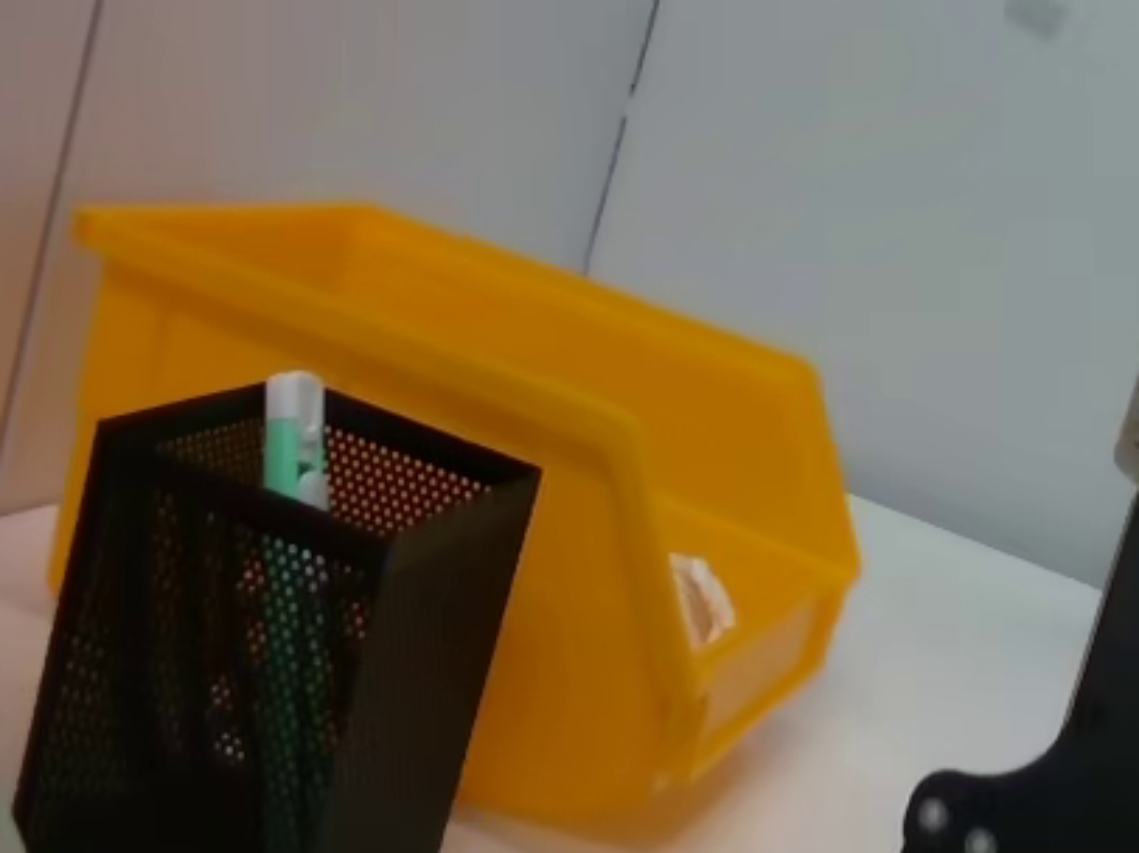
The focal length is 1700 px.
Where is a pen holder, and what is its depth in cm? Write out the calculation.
Position in the image: (265, 674)
Edge pixels: (56, 613), (478, 706)
Apparent size = √((478 - 56)² + (706 - 613)²) = 432 px
Physical size ≈ 9.6 cm
Depth = focal length · physical size / apparent size = 1700 · 9.6 / 432 = 37.8 cm
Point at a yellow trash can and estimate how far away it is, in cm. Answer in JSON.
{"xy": [674, 436], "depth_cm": 56.9}
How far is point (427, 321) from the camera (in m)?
0.598
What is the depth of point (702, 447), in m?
0.567
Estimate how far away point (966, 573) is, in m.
0.796
